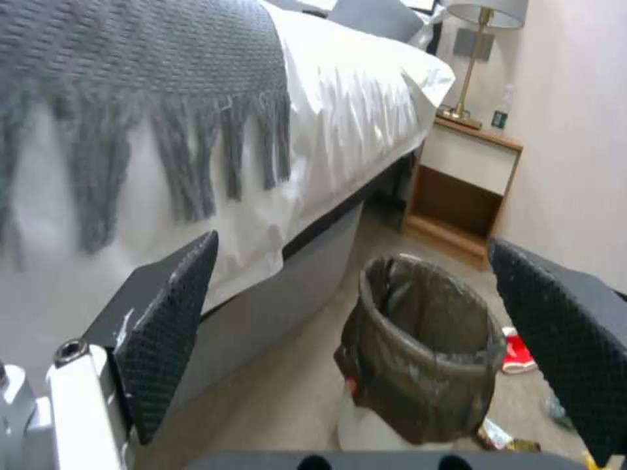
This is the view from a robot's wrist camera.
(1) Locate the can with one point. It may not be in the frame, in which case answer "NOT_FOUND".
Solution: column 420, row 346
